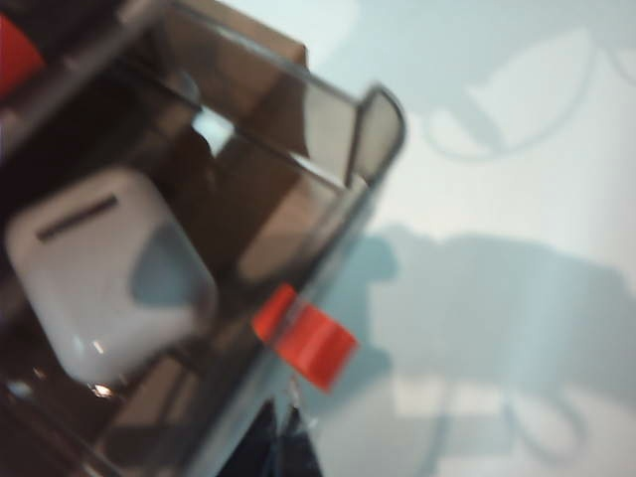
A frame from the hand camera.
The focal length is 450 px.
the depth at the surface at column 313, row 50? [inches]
Depth: 13 in.
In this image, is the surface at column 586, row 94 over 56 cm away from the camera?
No.
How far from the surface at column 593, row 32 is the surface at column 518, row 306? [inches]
Just about 9 in.
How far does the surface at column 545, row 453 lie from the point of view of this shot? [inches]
The surface at column 545, row 453 sits about 8 in away.
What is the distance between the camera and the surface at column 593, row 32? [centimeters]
Estimated at 35 cm.
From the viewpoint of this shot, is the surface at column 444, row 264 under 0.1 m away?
No.
